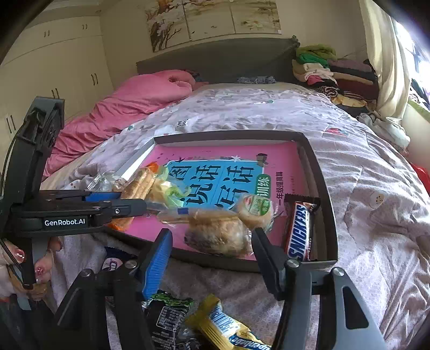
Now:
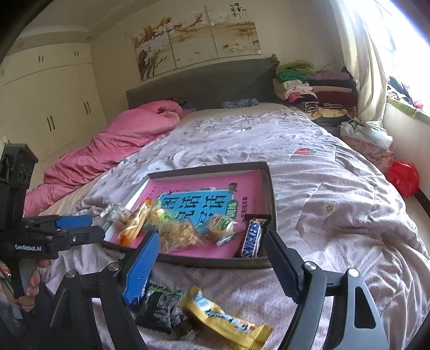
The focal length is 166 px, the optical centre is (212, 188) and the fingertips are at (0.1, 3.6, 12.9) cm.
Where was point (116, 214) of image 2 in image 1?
[108, 185]
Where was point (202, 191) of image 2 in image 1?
[222, 161]
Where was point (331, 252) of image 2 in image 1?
[378, 253]
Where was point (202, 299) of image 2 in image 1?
[225, 318]
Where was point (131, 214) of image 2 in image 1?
[128, 185]
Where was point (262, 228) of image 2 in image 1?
[311, 216]
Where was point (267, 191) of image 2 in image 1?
[306, 167]
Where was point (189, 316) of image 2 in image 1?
[203, 343]
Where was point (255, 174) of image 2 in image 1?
[289, 146]
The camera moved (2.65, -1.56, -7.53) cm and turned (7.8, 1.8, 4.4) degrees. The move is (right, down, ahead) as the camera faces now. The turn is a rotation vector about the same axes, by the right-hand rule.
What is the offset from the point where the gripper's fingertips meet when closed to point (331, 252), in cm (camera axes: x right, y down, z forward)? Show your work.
In image 1: (378, 253)
Lens distortion: too large to triangulate
Estimated depth ~ 17.5 cm
Right of the camera ~ 16.6 cm
Down from the camera ~ 8.9 cm
Offset = (right, down, depth) - fingertips = (16.6, 8.9, 17.5) - (0.1, 3.6, 12.9) = (16.5, 5.3, 4.6) cm
If I closed now, would that point be between the fingertips? no
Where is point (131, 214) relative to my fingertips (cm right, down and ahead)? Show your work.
In image 1: (128, 185)
Lens distortion: too large to triangulate
Estimated depth ~ 26.3 cm
Right of the camera ~ -14.3 cm
Down from the camera ~ 4.6 cm
Offset = (right, down, depth) - fingertips = (-14.3, 4.6, 26.3) - (0.1, 3.6, 12.9) = (-14.4, 1.0, 13.4) cm
If I closed now, would that point be between the fingertips? no
